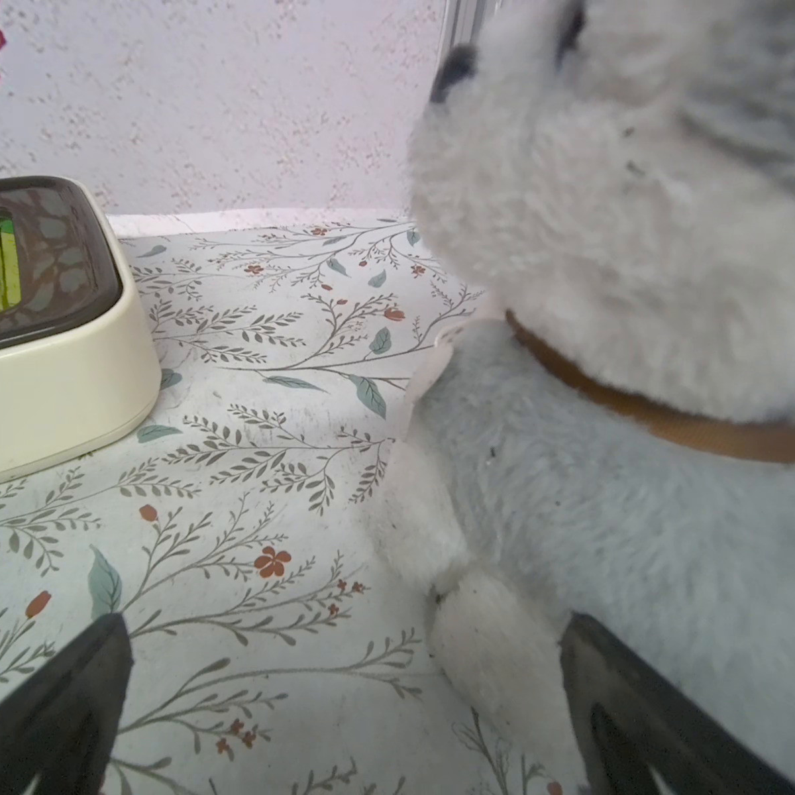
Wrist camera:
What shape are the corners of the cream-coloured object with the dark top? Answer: Its corners are rounded.
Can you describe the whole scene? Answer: A fluffy grey and white stuffed animal fills the right side of the view, on a pale surface printed with leafy branches and small reddish flowers. Part of a cream object with a dark brown top is at the left, and a pale speckled wall is behind. Two dark gripper fingers reach in at the bottom corners.
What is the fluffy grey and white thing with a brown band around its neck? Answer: It is a stuffed animal.
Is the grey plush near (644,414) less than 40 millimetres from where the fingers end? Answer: No.
